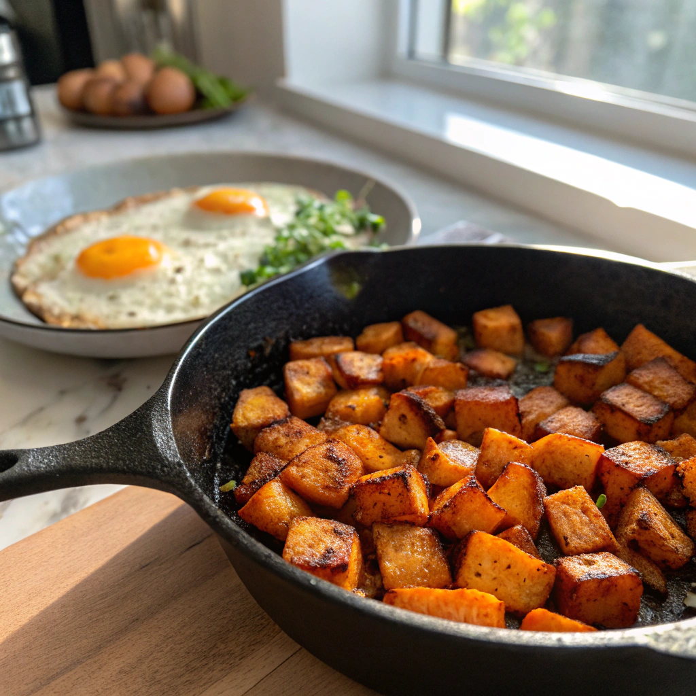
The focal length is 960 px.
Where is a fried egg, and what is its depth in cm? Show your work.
Position in the image: (153, 256)
Edge pixels: (20, 296), (315, 194)
Apparent size = √((315 − 20)² + (296 − 194)²) = 312 px
Real size ≈ 16.0 cm
Distance = focal length × real size / apparent size = 960 × 16.0 / 312 = 49.2 cm
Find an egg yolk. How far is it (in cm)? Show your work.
Position in the image: (119, 256)
Edge pixels: (77, 264), (166, 249)
Apparent size = √((166 − 77)² + (264 − 249)²) = 90 px
Real size ≈ 4.5 cm
Distance = focal length × real size / apparent size = 960 × 4.5 / 90 = 48.0 cm
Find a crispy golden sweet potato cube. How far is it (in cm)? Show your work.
Position in the image: (452, 604)
Edge pixels: (385, 595), (504, 614)
Apparent size = √((504 − 385)² + (614 − 595)²) = 121 px
Real size ≈ 3.7 cm
Distance = focal length × real size / apparent size = 960 × 3.7 / 121 = 29.4 cm
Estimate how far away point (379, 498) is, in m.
0.324
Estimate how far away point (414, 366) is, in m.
0.381
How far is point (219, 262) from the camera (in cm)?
49.1
